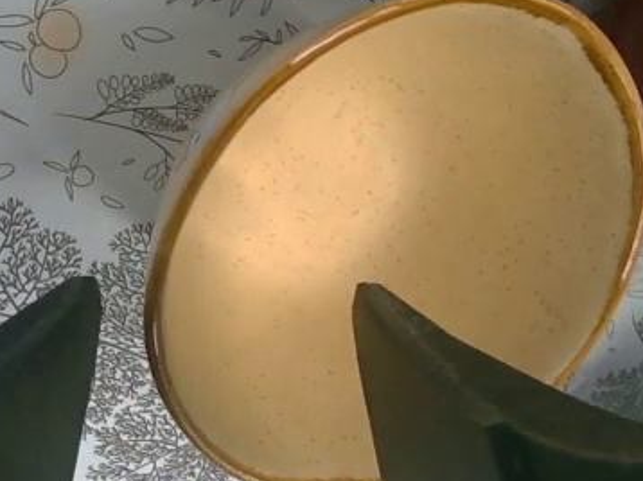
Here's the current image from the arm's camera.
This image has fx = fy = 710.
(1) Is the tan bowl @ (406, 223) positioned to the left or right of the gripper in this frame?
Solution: right
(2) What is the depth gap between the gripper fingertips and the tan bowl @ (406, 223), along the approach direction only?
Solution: 3.9 centimetres
